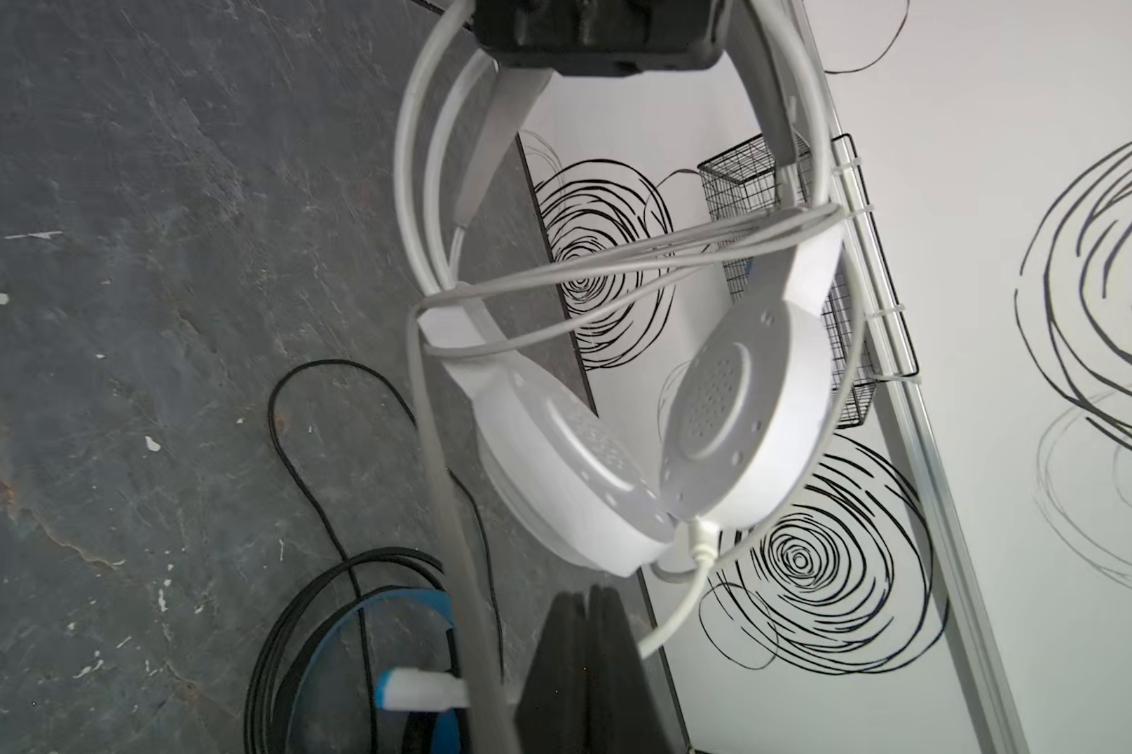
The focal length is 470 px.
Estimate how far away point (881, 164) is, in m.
0.535
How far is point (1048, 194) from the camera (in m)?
0.461
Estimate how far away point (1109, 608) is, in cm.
47.5
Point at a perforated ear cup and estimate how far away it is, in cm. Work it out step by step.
Pixel: (753, 393)
Edges: (713, 522), (783, 301)
Span in pixels = √((783 - 713)² + (522 - 301)²) = 232 px
True span ≈ 8.5 cm
Depth = focal length × true span / span in pixels = 470 × 8.5 / 232 = 17.2 cm
